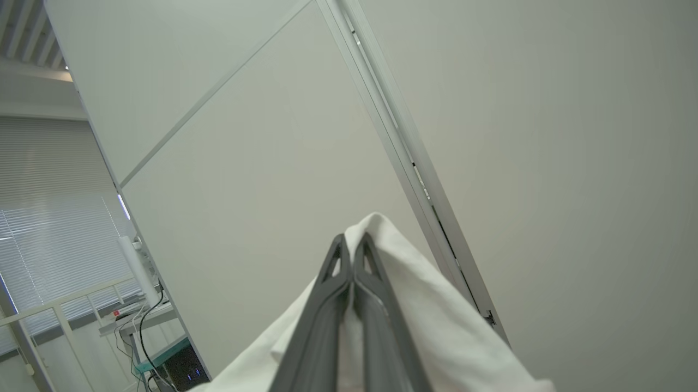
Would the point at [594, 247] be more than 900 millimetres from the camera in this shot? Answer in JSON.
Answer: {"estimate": false}
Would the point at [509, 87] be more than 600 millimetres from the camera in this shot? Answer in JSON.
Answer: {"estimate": false}
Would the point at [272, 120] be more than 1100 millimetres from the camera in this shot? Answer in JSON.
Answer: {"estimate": false}
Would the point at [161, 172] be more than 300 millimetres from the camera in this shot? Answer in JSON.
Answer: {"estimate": true}
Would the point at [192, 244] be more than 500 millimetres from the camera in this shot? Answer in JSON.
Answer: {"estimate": true}
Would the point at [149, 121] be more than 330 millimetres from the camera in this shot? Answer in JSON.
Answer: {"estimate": true}
